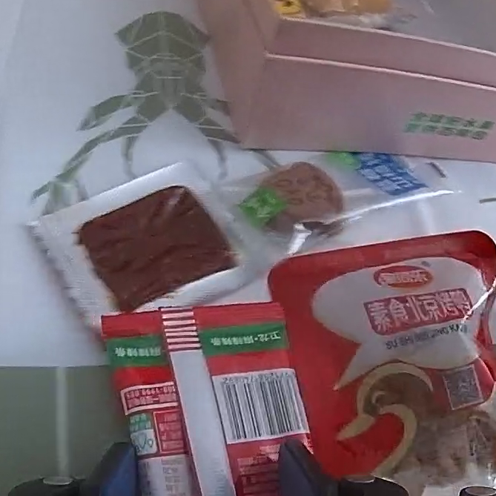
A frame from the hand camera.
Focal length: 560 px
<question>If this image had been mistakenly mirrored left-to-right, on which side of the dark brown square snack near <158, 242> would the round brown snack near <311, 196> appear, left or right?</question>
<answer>Left.</answer>
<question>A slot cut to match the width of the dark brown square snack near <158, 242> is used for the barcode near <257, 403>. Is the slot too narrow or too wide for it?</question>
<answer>Too wide.</answer>
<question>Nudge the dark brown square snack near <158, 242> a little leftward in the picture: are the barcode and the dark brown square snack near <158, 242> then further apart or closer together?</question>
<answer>Further apart.</answer>
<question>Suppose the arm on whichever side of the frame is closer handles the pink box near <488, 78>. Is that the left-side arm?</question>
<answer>No.</answer>
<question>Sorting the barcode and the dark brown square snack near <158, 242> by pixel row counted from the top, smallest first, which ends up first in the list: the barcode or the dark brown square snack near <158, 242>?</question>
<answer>The dark brown square snack.</answer>
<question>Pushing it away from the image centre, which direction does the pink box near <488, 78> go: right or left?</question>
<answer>Right.</answer>
